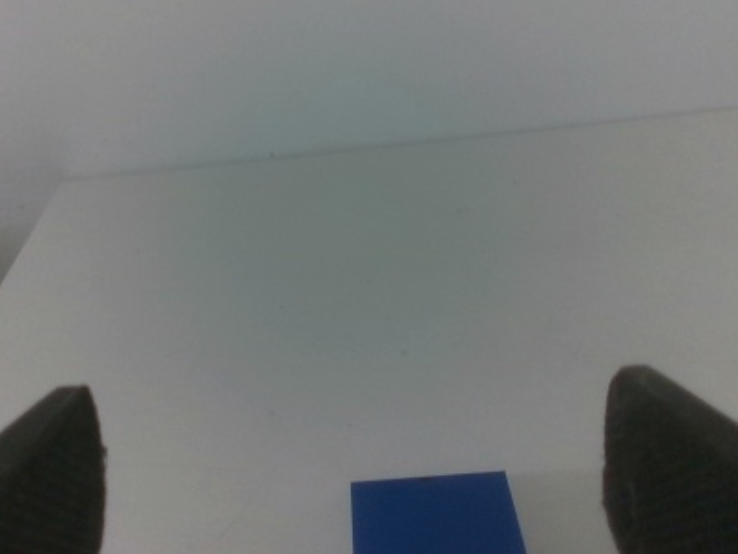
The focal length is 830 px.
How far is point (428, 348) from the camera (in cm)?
41.3
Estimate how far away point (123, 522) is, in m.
0.338
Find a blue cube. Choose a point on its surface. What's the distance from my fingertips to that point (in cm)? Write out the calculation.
Where the fingertips would meet: pixel (360, 441), depth: about 11.9 cm
Blue cube: pixel (439, 514), depth: about 25.6 cm
Ahead = object depth - fingertip depth = 25.6 - 11.9 = 13.7 cm
Right of the fingertips: about 2.9 cm
Down from the fingertips: about 5.8 cm
Total distance = sqrt(ahead^2 + right^2 + down^2) = sqrt(13.7^2 + 2.9^2 + 5.8^2) = 15.2 cm
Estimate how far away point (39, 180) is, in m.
0.636
